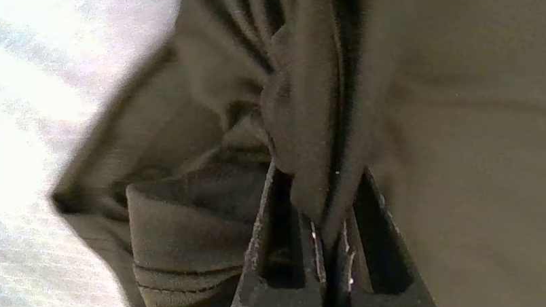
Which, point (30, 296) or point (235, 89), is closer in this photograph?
point (235, 89)

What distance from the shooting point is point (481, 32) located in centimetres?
14.8

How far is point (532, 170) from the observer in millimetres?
167

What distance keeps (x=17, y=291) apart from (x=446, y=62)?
0.686 feet

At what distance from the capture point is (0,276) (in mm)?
198

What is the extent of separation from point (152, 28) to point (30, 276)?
13.1 cm

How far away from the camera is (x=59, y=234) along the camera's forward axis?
0.192m

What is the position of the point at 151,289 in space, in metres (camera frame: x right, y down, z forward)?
(-0.047, 0.052, 0.168)

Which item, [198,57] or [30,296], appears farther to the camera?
[30,296]

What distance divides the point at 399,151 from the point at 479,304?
0.083m

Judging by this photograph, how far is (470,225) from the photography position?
17.3 centimetres

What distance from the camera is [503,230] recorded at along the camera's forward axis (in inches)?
6.86

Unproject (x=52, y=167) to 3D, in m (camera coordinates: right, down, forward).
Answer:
(-0.088, 0.006, 0.175)

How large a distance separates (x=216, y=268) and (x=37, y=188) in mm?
83

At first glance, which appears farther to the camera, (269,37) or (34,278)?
(34,278)

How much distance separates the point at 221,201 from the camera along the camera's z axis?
0.159 metres

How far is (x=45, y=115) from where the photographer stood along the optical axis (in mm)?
166

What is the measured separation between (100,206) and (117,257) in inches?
1.17

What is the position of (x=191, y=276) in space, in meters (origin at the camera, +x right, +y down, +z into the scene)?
(-0.031, 0.046, 0.164)

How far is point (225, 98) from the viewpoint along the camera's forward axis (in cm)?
14.9

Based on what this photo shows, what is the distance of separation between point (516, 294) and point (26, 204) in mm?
211
